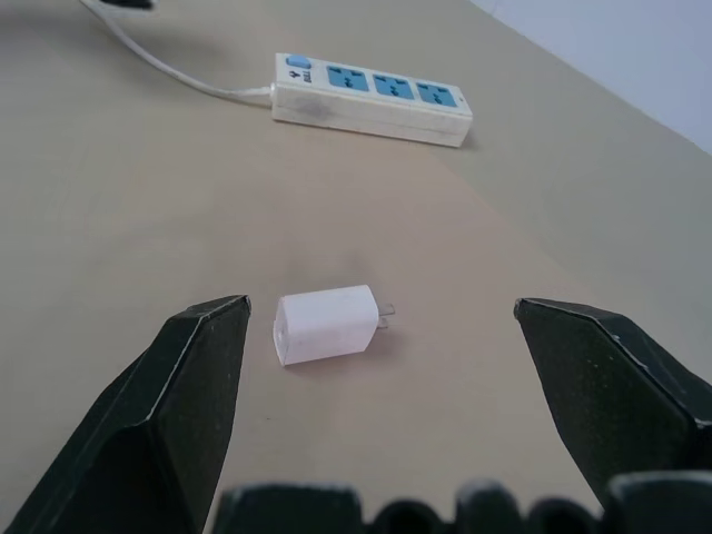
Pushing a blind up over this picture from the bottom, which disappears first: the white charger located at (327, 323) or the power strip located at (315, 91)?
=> the white charger
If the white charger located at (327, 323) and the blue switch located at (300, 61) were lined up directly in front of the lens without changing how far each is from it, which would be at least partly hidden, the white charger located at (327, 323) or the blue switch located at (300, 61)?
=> the blue switch
